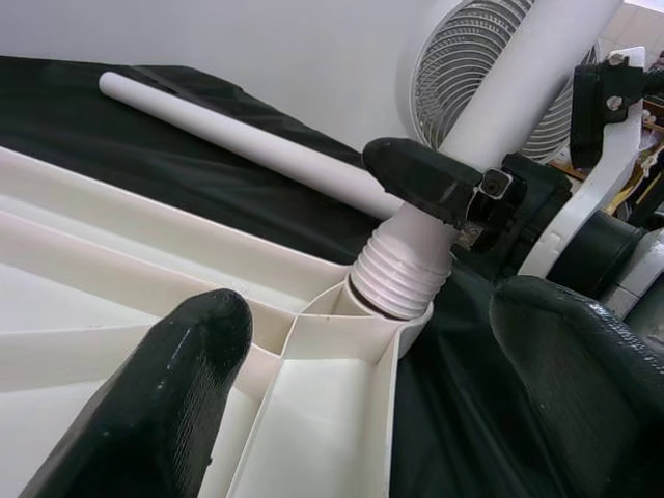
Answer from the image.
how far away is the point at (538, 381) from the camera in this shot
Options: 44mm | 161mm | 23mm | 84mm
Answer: 84mm
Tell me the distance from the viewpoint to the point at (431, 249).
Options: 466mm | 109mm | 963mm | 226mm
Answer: 226mm
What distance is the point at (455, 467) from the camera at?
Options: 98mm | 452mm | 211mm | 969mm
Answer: 211mm
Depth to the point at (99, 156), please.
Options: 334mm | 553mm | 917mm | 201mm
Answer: 334mm
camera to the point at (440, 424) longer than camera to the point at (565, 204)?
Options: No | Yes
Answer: Yes
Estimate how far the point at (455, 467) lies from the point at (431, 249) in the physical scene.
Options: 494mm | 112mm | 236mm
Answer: 112mm
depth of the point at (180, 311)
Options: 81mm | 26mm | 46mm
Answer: 81mm
